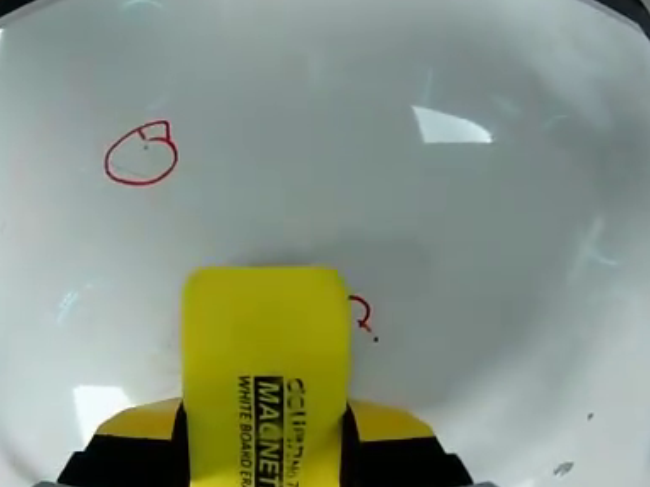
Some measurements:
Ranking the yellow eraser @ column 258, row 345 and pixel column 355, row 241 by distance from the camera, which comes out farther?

pixel column 355, row 241

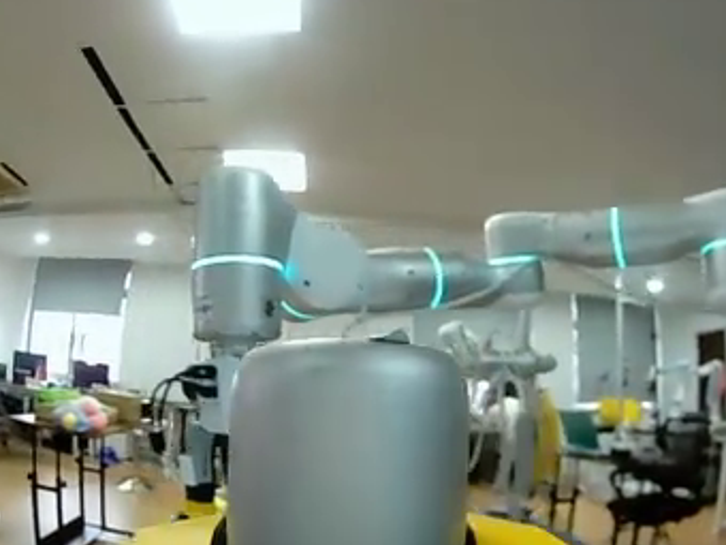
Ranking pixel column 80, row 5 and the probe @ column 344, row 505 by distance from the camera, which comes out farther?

pixel column 80, row 5

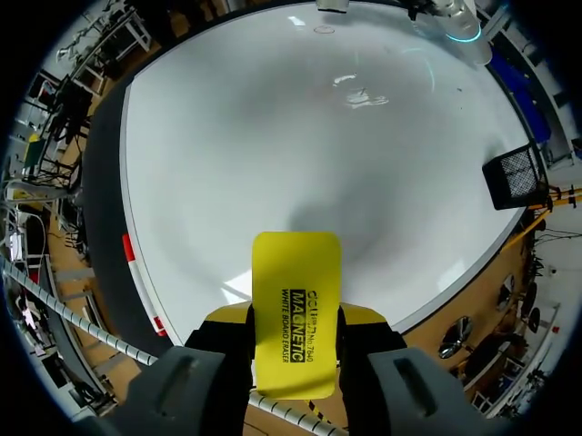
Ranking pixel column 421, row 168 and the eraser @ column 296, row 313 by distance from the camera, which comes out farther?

pixel column 421, row 168

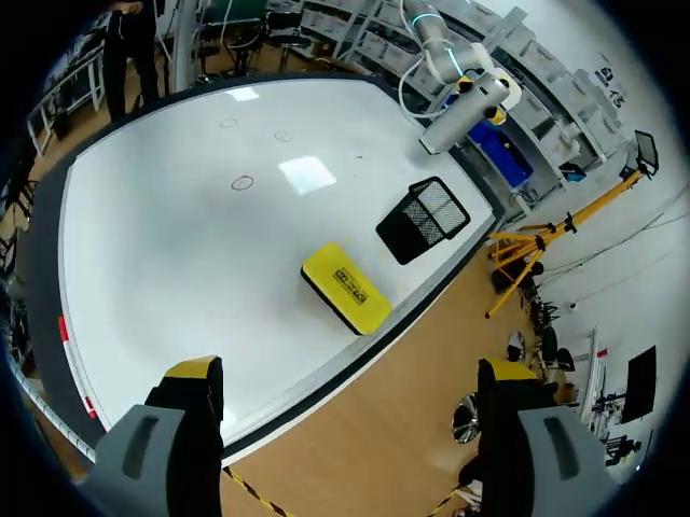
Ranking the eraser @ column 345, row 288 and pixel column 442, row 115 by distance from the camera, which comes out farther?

pixel column 442, row 115

